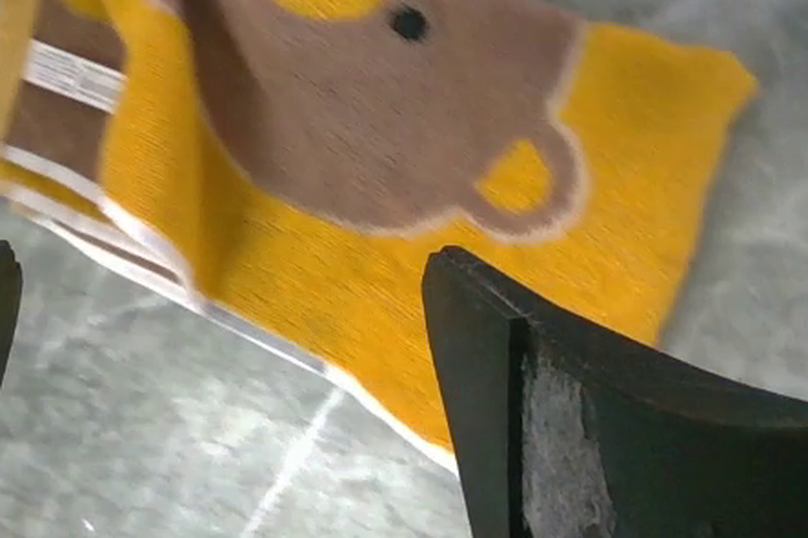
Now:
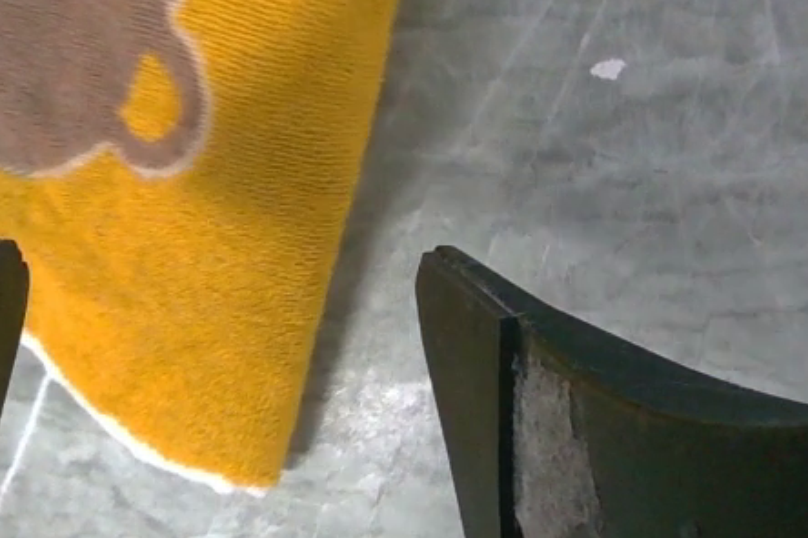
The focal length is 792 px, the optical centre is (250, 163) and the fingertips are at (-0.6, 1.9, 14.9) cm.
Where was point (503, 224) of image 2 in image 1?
[806, 295]
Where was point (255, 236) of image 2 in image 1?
[613, 294]
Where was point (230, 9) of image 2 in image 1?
[610, 110]
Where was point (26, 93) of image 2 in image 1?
[382, 164]
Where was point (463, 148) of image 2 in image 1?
[772, 233]
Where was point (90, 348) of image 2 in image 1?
[423, 385]
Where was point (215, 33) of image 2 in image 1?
[594, 128]
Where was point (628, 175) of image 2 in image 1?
out of view
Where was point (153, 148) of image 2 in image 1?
[515, 217]
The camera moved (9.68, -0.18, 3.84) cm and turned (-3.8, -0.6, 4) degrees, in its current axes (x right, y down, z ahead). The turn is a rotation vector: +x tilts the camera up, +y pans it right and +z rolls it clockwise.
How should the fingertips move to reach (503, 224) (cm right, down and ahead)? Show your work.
In image 1: (806, 295)
Lens distortion: small
With the camera's turn undone = (806, 295) rotated by (3.8, 0.6, -4) degrees = (820, 203)
Shift in x = 820 - 503 = 317 px
Pixels from centre = 820 - 250 = 570 px
Depth = (focal length * move right - pixels from centre * move ahead) / shift = (792 * 9.68 - 570 * 3.84) / 317 = (7666.56 - 2188.8) / 317 = 5477.76 / 317 = 17.3 cm
Right of the camera = (x - centre x) * depth / focal length = (503 - 250) * 17.3 / 792 = 5.5 cm
Down from the camera = (y - centre y) * depth / focal length = (224 - 163) * 17.3 / 792 = 1.3 cm
From the fingertips = (right, down, depth) - fingertips = (5.5, 1.3, 17.3) - (-0.6, 1.9, 14.9) = (6.1, -0.6, 2.4) cm
If I closed now, would that point be between the fingertips? no
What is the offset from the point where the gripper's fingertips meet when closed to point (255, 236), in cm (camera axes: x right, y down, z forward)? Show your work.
In image 1: (613, 294)
Lens distortion: small
With the camera's turn undone = (613, 294) rotated by (3.8, 0.6, -4) degrees = (627, 215)
Shift in x = 627 - 255 = 372 px
Pixels from centre = 627 - 250 = 377 px
Depth = (focal length * move right - pixels from centre * move ahead) / shift = (792 * 9.68 - 377 * 3.84) / 372 = (7666.56 - 1447.68) / 372 = 6218.88 / 372 = 16.7 cm
Right of the camera = (x - centre x) * depth / focal length = (255 - 250) * 16.7 / 792 = 0.1 cm
Down from the camera = (y - centre y) * depth / focal length = (236 - 163) * 16.7 / 792 = 1.5 cm
From the fingertips = (right, down, depth) - fingertips = (0.1, 1.5, 16.7) - (-0.6, 1.9, 14.9) = (0.7, -0.4, 1.8) cm
If I closed now, would that point be between the fingertips? maybe
